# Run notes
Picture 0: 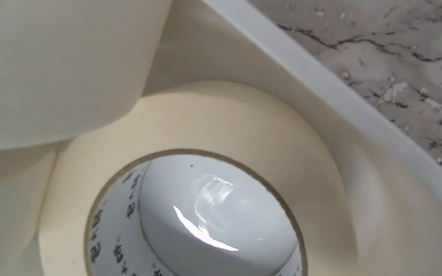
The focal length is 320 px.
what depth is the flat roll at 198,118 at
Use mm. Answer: 110mm or so.
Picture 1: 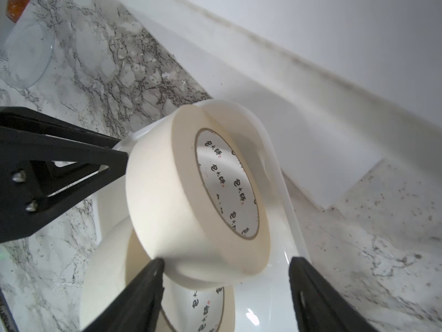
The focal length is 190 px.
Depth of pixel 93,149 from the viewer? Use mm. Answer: About 134mm.
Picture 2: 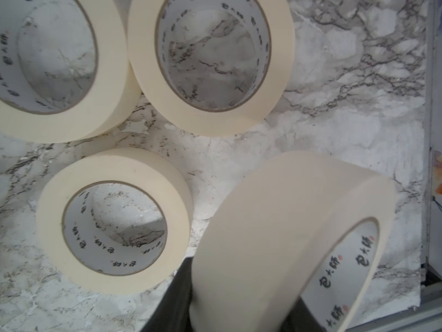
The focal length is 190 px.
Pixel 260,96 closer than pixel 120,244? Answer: yep
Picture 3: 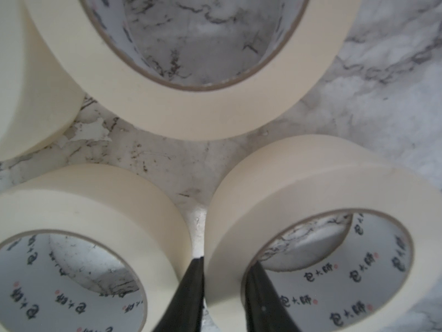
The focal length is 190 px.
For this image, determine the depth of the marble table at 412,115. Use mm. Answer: Roughly 110mm.
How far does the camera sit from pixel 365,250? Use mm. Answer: Maybe 113mm.
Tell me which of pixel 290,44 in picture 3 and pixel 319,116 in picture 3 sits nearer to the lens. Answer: I'd say pixel 290,44 in picture 3.
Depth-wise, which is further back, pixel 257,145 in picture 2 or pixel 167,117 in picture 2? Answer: That's pixel 257,145 in picture 2.
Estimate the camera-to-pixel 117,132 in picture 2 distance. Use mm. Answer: It's roughly 169mm from the lens.
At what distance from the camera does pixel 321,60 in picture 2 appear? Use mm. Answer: Pixel 321,60 in picture 2 sits about 170mm away.
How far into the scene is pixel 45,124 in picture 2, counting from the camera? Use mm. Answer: 130mm.
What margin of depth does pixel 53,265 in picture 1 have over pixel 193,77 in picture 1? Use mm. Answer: It's 40mm farther away.
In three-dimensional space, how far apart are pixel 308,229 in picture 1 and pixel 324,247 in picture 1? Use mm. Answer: About 19mm apart.
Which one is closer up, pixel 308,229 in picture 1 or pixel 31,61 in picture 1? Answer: The nearer one is pixel 308,229 in picture 1.
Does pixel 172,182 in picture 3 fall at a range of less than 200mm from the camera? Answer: yep
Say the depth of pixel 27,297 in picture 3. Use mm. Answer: Approximately 109mm.
